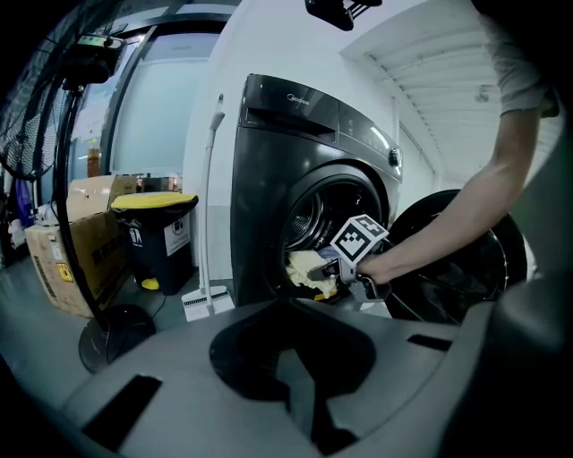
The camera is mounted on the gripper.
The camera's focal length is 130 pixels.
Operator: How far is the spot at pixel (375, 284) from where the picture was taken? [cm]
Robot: 22.7
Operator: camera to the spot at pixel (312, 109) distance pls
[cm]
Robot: 22.1
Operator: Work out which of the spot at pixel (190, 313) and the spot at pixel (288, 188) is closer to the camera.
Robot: spot at pixel (288, 188)
